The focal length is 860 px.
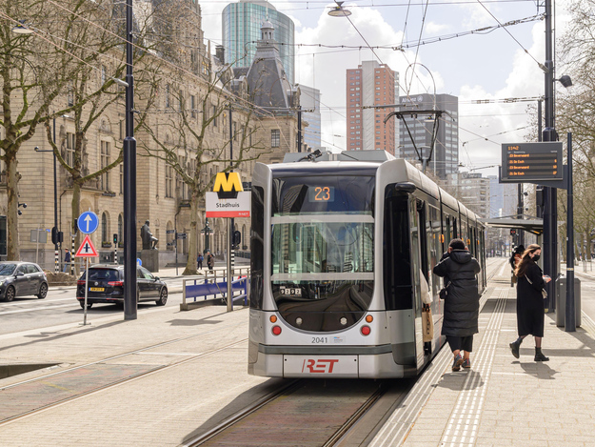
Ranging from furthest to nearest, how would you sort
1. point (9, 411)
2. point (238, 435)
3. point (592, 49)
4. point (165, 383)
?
point (592, 49) > point (165, 383) > point (9, 411) > point (238, 435)

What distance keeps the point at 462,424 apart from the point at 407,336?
259 cm

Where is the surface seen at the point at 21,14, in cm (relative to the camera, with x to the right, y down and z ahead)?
(-950, -718, 2951)

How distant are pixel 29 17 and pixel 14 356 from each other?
17.7 metres

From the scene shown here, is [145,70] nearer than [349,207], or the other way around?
[349,207]

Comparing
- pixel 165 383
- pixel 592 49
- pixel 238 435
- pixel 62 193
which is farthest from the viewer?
pixel 62 193

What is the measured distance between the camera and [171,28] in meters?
35.3

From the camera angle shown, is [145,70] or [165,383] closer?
[165,383]

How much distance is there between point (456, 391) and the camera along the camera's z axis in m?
9.60

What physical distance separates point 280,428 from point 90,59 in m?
27.9

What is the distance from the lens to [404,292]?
1028 cm

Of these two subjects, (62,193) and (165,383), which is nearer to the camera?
(165,383)

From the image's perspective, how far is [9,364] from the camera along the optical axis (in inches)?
504

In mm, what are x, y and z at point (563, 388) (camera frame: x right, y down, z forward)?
(3008, 1865, 9801)

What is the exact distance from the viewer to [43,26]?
3153 centimetres

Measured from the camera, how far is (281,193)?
10.4 metres

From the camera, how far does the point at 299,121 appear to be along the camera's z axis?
4452 cm

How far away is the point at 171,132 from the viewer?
7210 cm

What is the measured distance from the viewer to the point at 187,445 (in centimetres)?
735

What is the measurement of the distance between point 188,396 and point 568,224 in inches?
386

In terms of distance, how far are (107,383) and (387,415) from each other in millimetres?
4160

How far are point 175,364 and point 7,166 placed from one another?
2494 centimetres

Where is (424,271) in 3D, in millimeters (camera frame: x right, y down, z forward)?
(1684, 633, 11482)
